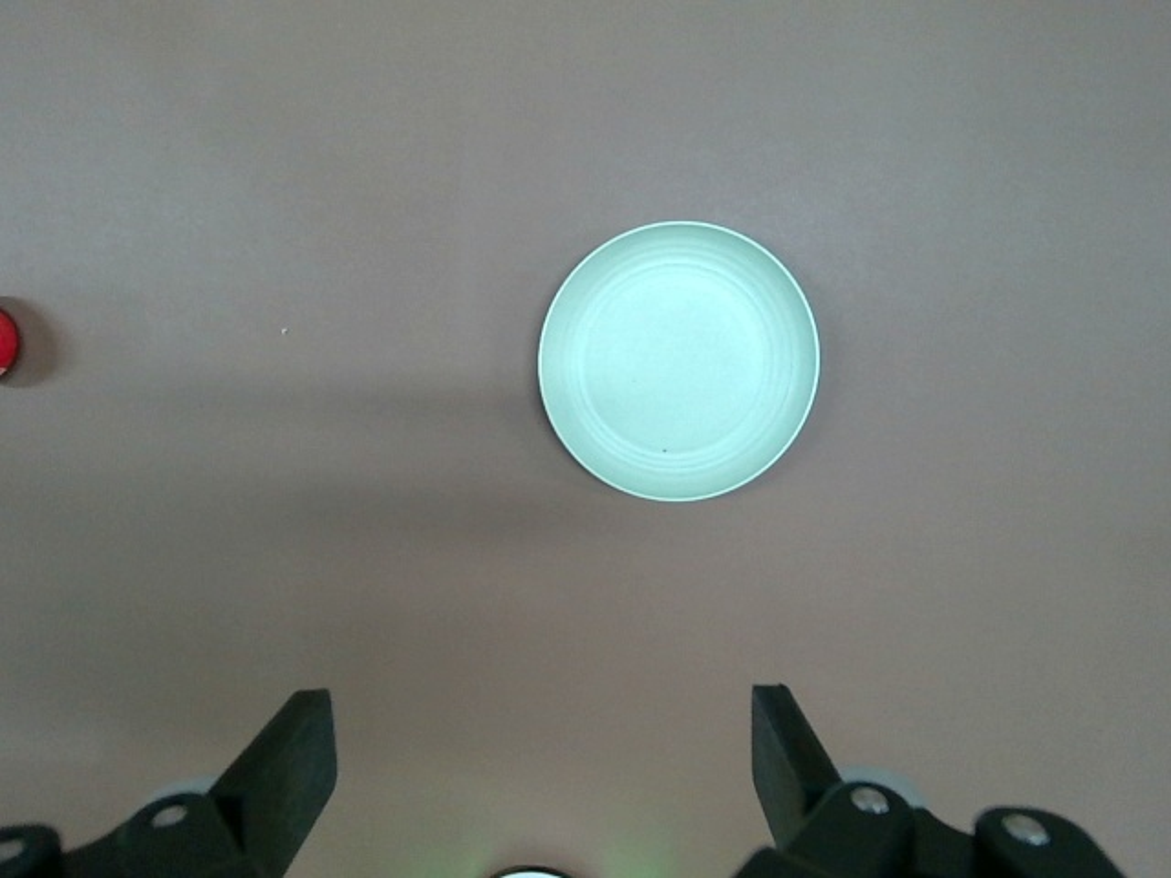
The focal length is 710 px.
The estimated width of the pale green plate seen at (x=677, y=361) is 22.6 centimetres.
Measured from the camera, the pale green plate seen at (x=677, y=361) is 58.6 centimetres away.
